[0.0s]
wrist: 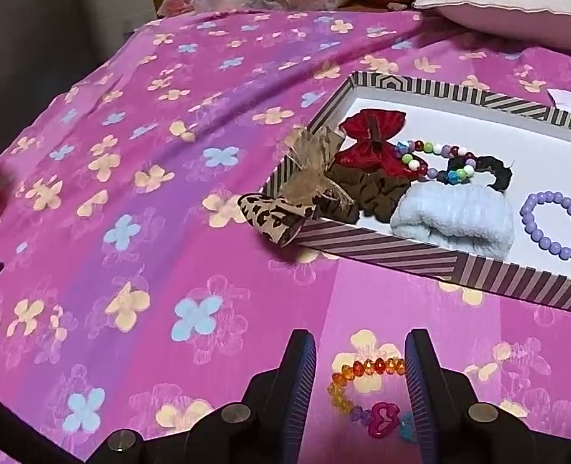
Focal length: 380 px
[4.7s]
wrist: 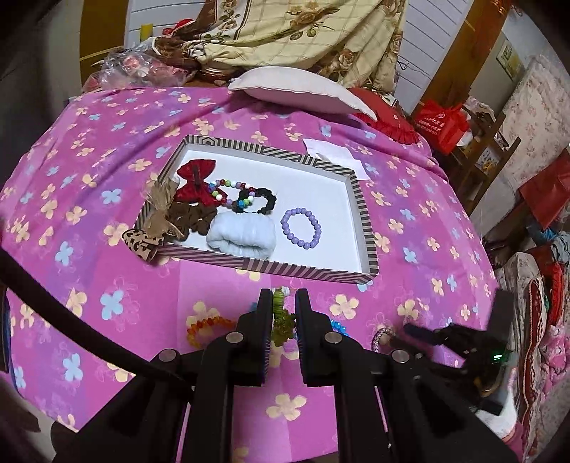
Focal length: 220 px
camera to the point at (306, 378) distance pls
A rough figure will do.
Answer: Roughly 6 cm.
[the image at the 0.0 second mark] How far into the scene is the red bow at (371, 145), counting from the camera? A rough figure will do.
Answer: Roughly 33 cm.
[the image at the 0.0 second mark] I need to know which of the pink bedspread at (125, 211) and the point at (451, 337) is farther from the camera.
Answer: The pink bedspread at (125, 211).
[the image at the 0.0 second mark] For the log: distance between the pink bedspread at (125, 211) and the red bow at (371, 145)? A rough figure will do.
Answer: Roughly 24 cm.
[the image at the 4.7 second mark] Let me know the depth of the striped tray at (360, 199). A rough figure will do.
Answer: Roughly 37 cm.
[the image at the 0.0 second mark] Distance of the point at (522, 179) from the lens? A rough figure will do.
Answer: Roughly 30 cm.
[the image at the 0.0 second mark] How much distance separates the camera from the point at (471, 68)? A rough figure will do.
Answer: Roughly 45 cm.
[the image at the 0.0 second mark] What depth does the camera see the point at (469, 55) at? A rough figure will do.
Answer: Roughly 47 cm.
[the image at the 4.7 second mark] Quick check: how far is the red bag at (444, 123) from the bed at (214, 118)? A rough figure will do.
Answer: Roughly 124 cm.
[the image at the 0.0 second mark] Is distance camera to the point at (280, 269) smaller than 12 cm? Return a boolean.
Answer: False
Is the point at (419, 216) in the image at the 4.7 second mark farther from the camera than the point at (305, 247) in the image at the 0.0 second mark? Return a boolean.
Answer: True
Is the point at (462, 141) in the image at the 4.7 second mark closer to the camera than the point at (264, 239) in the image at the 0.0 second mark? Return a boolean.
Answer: False
